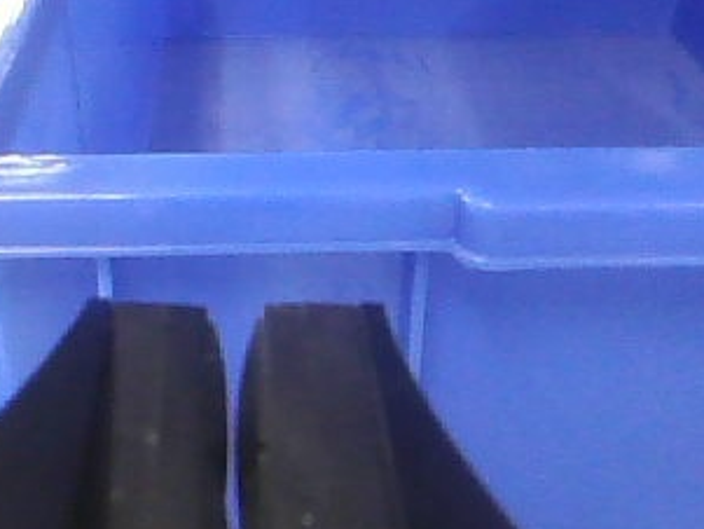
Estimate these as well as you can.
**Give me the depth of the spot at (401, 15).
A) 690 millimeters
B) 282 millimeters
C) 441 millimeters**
A

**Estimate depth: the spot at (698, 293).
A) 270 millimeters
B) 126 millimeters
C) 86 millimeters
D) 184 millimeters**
A

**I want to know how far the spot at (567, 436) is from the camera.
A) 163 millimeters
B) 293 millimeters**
B

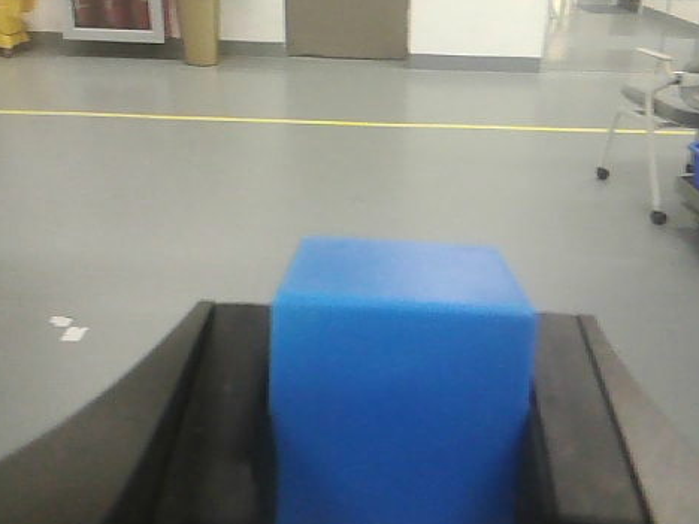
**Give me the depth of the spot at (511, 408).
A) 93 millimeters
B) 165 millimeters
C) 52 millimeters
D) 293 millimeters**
A

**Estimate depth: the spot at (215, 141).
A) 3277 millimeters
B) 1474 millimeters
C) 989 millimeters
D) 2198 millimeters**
A

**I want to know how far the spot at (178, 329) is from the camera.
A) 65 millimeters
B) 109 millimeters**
B

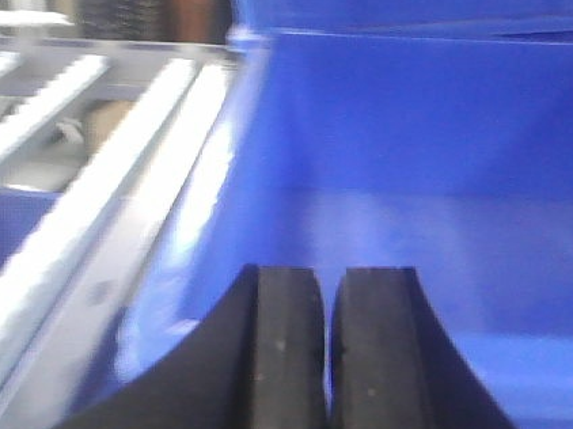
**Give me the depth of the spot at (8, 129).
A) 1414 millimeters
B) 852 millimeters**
B

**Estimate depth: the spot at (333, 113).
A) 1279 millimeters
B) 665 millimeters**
B

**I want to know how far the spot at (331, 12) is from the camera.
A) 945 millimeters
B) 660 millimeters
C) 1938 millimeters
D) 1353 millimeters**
B

